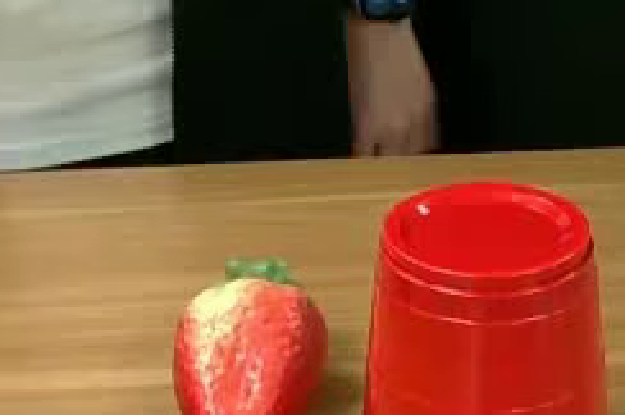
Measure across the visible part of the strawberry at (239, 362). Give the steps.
Actual span ≈ 5.9 cm
Endpoints: (175, 362), (326, 362)
Span in pixels = 326 − 175 = 151 px
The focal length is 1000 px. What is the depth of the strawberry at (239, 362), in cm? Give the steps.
Depth = focal length × actual span ÷ span in pixels = 1000 × 5.9 ÷ 151 = 39.1 cm
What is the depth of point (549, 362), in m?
0.278
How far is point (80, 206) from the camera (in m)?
0.601
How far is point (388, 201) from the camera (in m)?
0.586
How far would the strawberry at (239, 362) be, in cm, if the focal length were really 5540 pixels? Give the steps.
Depth = focal length × actual span ÷ span in pixels = 5540 × 5.9 ÷ 151 = 216.5 cm
